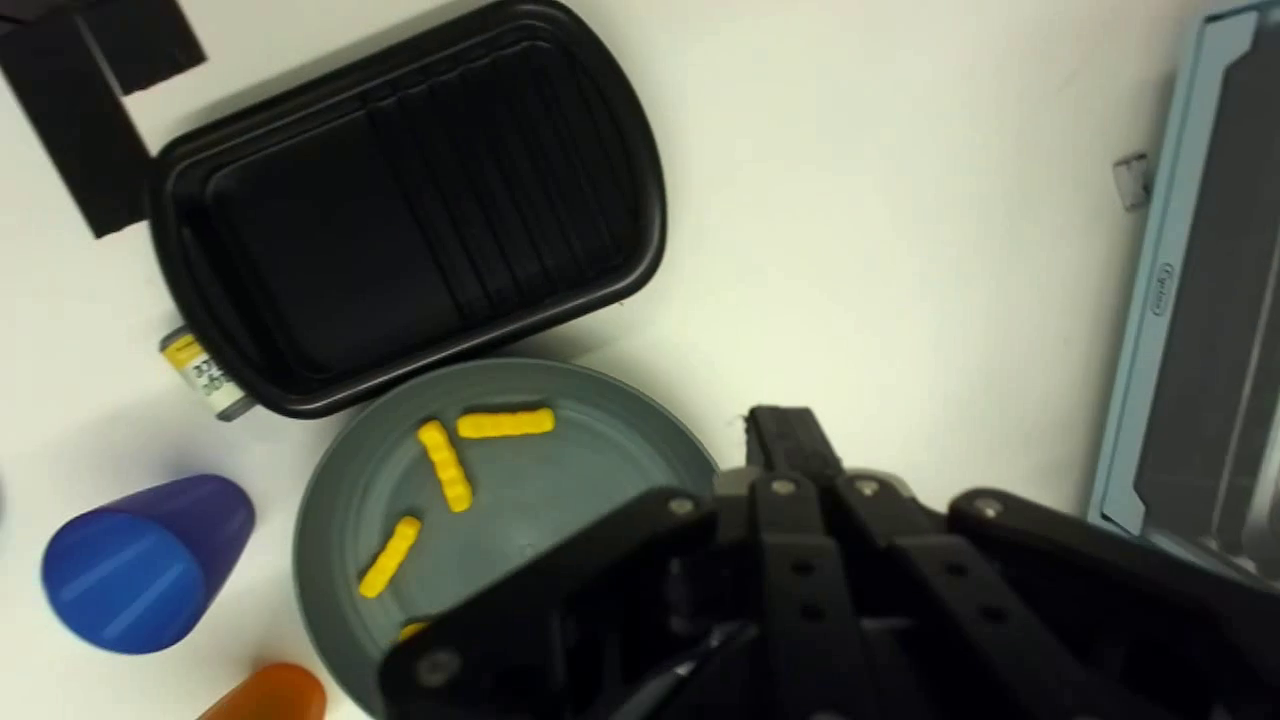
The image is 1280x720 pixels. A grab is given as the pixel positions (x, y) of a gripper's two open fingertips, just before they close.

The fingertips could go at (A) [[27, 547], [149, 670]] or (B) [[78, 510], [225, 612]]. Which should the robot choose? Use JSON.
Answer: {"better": "B", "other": "slips"}

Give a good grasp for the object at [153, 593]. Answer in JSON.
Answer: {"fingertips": [[92, 494], [217, 618]]}

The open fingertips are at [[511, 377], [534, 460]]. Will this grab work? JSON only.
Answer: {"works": false, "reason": "blocked"}

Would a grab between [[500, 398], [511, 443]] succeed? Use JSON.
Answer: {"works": true}

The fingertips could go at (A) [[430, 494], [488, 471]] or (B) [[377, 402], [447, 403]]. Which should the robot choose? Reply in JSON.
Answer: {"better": "A", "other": "misses"}

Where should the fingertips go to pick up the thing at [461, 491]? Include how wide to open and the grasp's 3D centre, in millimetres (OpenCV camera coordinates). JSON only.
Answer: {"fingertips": [[422, 470], [477, 450]], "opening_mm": 34, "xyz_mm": [-111, 56, 420]}

